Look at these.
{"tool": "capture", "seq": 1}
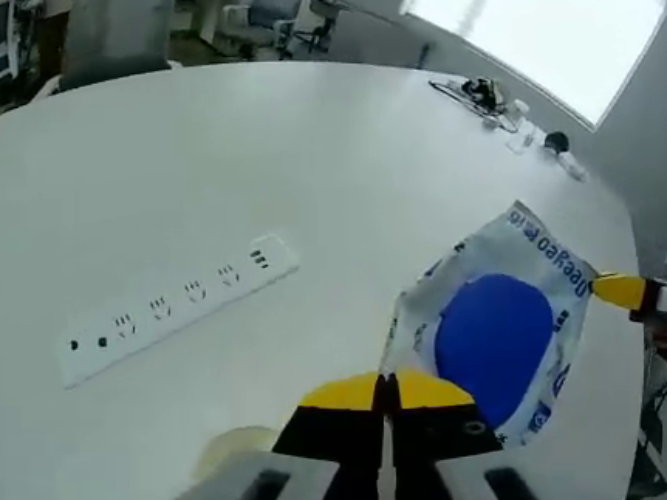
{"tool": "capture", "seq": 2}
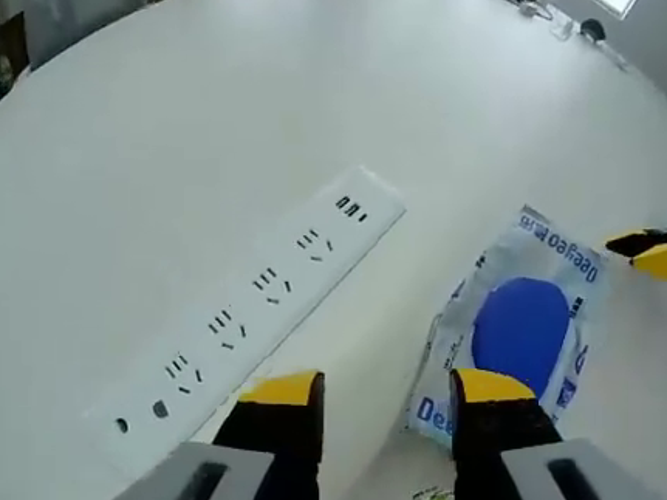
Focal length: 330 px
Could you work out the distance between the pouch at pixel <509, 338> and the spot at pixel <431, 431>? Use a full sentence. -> The distance separating the pouch at pixel <509, 338> and the spot at pixel <431, 431> is roughly 9.1 centimeters.
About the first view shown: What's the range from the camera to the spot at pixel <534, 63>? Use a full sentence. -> Judging by eye, the spot at pixel <534, 63> is 158.0 centimeters from the camera.
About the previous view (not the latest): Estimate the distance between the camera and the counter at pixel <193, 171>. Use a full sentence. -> Along the camera's viewing axis, the counter at pixel <193, 171> is 42.4 centimeters out.
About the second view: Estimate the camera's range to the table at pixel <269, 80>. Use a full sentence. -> The camera is separated from the table at pixel <269, 80> by 31.8 centimeters.
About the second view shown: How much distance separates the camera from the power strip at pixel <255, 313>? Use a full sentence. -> In camera coordinates, the power strip at pixel <255, 313> has a depth of 20.5 centimeters.
